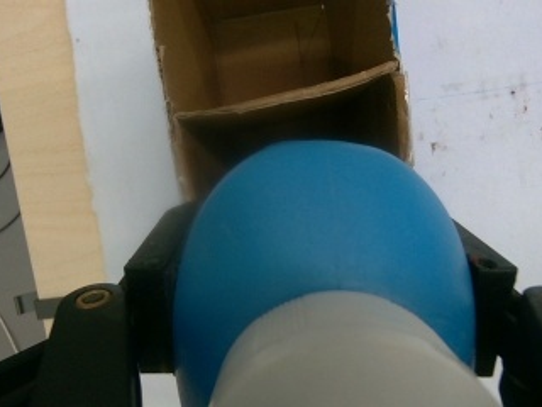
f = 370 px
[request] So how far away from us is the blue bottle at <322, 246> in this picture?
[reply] ~6.9 cm
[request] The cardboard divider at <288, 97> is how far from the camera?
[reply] ~15.3 cm
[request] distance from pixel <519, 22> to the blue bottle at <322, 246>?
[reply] ~33.1 cm
